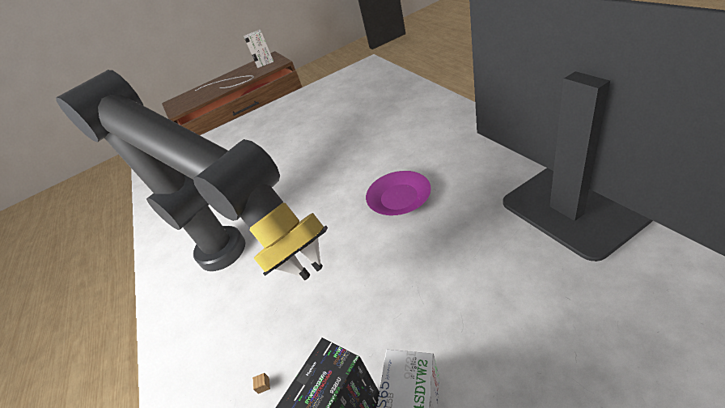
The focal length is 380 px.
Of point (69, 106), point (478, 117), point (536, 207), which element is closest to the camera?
point (69, 106)

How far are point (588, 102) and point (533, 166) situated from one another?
1.017ft

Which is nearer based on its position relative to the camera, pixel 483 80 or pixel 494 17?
pixel 494 17

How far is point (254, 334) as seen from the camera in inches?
28.14

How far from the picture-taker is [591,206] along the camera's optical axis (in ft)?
2.37

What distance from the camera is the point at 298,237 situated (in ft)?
1.92

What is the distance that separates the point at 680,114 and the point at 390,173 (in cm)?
56.0

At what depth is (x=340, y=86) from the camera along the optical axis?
141.0cm

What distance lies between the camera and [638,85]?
0.51m

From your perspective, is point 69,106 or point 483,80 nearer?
point 69,106

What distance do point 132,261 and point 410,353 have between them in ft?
6.84

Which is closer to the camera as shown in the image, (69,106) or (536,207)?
(69,106)

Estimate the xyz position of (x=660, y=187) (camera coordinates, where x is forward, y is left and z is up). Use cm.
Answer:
(55.8, -43.6, 2.4)

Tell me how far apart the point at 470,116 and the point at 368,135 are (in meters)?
0.29

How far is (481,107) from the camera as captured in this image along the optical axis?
81.5 centimetres

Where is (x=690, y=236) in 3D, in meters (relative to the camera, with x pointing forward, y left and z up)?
(0.558, -0.479, -0.048)

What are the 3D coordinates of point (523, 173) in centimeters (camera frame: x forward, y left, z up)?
(84.7, -35.6, 6.7)

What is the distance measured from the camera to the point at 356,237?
2.727ft

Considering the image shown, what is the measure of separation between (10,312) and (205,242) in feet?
6.75

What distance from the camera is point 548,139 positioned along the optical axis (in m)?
0.70

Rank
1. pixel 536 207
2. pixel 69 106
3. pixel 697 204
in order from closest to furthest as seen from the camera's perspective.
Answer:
pixel 697 204 < pixel 69 106 < pixel 536 207

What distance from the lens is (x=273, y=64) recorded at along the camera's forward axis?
2047mm

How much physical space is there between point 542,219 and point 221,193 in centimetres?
57.8
